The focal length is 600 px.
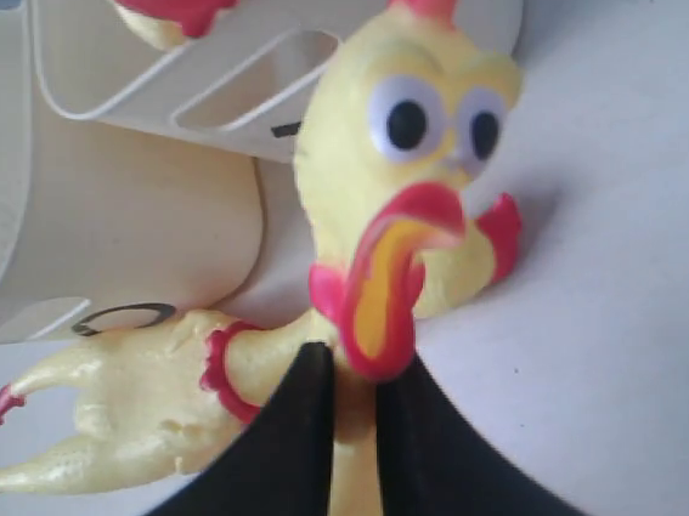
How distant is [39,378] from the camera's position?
389mm

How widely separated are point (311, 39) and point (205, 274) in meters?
0.173

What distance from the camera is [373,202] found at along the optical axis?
0.304ft

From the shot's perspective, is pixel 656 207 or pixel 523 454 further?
pixel 523 454

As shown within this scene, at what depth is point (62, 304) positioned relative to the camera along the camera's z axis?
30.9cm

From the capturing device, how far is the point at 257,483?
0.071m

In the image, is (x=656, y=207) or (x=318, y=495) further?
(x=656, y=207)

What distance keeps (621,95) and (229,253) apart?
0.223 metres

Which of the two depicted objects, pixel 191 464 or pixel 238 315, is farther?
pixel 238 315

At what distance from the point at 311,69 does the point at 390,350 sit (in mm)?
163

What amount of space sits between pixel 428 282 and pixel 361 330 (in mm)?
157

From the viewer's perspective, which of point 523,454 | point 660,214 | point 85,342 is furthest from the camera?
point 85,342

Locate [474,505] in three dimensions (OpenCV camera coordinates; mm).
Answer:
(14, 26, 65)

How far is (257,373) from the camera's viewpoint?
0.978 feet

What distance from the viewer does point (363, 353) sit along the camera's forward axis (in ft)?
0.324

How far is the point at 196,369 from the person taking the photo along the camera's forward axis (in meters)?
0.311

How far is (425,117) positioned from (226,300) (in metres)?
0.321

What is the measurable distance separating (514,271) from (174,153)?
187 millimetres

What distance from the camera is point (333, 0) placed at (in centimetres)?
18.4

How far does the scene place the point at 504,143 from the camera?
273mm

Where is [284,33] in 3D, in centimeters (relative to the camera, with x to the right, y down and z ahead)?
(-1.9, -7.3, 19.1)

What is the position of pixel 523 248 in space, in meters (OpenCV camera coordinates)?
(0.079, -0.004, 0.264)

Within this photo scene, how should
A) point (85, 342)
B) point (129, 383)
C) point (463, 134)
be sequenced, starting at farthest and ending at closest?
point (85, 342) > point (129, 383) > point (463, 134)
